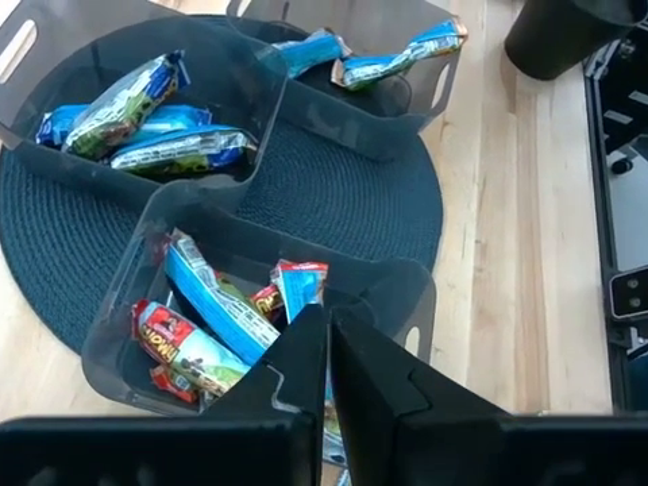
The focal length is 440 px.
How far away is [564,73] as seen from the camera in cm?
57.7

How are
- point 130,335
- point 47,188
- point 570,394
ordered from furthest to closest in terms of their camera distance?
point 570,394
point 47,188
point 130,335

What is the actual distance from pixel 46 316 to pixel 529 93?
1.817 ft

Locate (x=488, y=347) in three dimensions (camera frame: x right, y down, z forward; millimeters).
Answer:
(140, 90, 387)

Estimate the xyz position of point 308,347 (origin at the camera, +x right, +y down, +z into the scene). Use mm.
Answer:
(-3, 19, 80)

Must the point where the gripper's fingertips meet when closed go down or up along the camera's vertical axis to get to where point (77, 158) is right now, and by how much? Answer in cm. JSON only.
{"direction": "up", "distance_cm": 8.0}

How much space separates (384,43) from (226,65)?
0.192m

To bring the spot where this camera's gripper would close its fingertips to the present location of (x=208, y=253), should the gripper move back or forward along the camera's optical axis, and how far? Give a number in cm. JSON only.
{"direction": "forward", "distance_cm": 21.0}

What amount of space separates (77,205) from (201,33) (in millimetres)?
168

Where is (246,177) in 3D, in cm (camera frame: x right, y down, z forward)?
(-6.8, -5.7, 37.8)

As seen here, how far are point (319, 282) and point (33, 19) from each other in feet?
0.941

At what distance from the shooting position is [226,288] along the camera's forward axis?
29.4 cm

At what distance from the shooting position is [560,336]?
0.414m

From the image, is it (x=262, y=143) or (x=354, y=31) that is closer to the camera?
(x=262, y=143)

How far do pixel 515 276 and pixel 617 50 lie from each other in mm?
443

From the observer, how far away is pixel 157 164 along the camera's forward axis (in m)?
0.333

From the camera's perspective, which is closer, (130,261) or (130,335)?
(130,261)

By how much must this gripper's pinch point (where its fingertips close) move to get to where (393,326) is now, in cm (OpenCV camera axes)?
(5.5, 4.7, 25.0)

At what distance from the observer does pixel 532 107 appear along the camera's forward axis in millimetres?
533

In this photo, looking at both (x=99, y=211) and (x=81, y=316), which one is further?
(x=99, y=211)

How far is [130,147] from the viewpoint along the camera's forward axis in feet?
1.076

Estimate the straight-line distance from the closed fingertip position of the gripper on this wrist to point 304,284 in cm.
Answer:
19.2

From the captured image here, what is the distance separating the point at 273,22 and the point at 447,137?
22.0cm

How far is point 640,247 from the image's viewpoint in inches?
65.83

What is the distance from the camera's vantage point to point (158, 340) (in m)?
0.270

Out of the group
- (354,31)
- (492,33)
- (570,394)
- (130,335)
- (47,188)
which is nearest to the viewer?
(130,335)

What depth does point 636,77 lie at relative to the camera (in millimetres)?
678
